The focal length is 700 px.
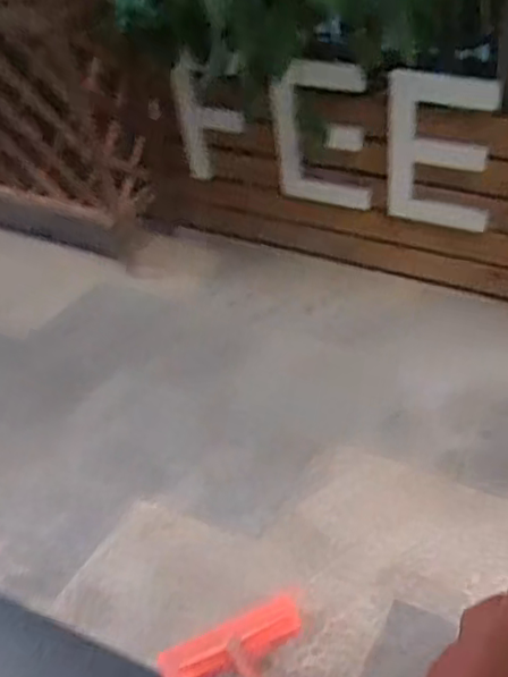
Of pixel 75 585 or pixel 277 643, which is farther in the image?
pixel 75 585

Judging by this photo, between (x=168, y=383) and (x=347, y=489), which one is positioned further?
(x=168, y=383)

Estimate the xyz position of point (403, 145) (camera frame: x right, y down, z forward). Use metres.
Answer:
(0.347, -0.439, 1.633)

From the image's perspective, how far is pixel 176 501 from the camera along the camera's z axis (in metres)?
1.440

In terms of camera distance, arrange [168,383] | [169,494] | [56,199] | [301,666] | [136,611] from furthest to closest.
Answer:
[56,199], [168,383], [169,494], [136,611], [301,666]

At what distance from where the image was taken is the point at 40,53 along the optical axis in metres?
1.738

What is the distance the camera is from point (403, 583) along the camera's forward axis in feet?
4.051

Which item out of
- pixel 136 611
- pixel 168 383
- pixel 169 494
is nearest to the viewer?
pixel 136 611

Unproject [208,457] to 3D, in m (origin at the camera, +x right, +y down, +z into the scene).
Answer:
(-0.098, 0.262, 1.508)

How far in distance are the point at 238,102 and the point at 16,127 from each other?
602 mm

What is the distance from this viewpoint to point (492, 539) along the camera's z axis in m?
1.256

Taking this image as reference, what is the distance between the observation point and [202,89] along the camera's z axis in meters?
1.727

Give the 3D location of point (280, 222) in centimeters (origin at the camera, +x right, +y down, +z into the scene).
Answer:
(7.8, -31.1, 196.1)

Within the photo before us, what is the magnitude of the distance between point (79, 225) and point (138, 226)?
0.551ft

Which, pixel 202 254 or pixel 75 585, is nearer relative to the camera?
pixel 75 585

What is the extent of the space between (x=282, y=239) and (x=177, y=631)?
3.681 feet

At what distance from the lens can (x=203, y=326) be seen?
6.108 feet

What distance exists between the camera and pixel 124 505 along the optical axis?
4.745ft

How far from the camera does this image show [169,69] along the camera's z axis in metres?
1.747

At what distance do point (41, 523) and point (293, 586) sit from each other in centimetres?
55.2

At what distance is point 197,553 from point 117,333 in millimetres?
670

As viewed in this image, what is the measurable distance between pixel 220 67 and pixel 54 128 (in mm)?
492

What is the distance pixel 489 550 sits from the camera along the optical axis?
4.083 ft
